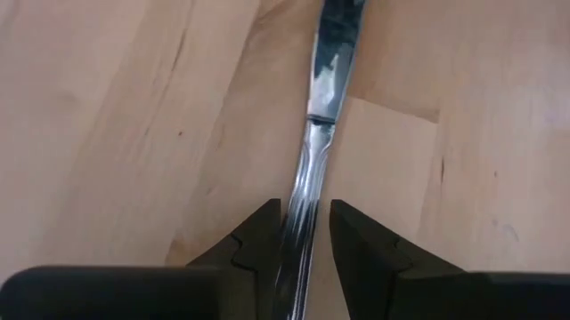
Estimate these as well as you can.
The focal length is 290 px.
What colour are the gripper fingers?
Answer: Black
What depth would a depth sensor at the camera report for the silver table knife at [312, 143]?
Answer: I'd say 0.116 meters.
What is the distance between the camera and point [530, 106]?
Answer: Looks like 0.132 meters.
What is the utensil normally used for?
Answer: Cutting or spreading food
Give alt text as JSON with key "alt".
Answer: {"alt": "A shiny metal table knife on a wooden surface, between black gripper fingers"}
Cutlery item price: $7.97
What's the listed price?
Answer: The listed price is $7.97.
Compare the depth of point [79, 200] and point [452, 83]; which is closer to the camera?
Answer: Point [79, 200] is the nearer one.
